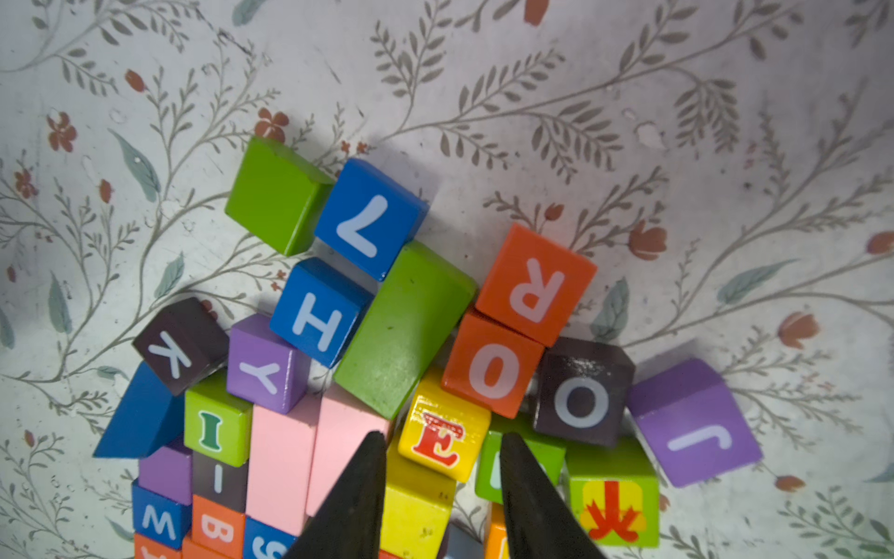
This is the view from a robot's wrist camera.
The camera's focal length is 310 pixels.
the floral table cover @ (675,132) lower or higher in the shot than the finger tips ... higher
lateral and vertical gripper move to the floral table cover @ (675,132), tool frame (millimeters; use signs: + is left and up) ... (-73, 81)
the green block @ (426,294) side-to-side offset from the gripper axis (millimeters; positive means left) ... 7
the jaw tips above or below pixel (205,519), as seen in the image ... above
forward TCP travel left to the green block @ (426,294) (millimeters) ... 33
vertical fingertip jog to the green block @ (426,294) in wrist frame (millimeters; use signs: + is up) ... 34
